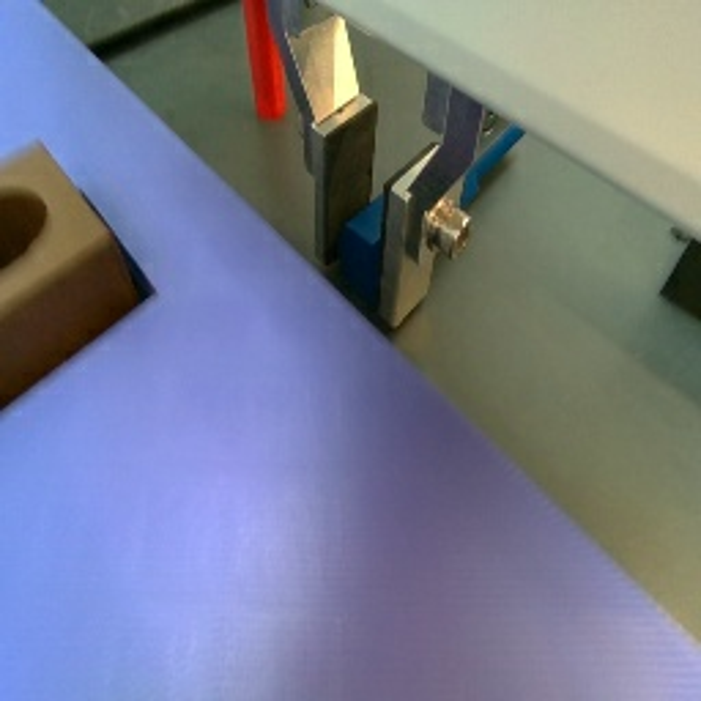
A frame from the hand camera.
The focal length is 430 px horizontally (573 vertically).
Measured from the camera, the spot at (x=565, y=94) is 62 mm away.
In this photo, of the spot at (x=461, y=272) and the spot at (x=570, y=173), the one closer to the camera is the spot at (x=461, y=272).
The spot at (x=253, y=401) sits 67 mm from the camera.
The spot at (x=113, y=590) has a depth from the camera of 54 mm.
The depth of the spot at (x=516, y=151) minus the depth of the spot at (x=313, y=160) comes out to 56 mm.
